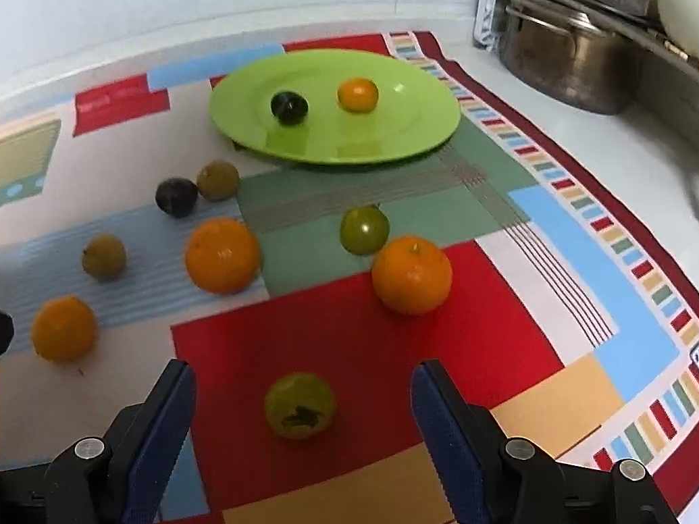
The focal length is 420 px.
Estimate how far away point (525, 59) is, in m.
0.41
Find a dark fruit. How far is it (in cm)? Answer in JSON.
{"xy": [175, 196], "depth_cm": 25.6}
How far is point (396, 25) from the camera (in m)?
0.47
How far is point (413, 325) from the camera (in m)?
0.21
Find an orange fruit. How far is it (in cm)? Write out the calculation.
Location: (412, 269)
Edges: (372, 264), (450, 287)
Size in the image = sqrt((450 - 372)**2 + (287 - 264)**2) = 81 px
Real size ~ 4.1 cm
Depth = focal length * real size / size in the image = 420 * 4.1 / 81 = 21.3 cm
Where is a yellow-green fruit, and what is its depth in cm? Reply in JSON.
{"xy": [104, 254], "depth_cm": 22.3}
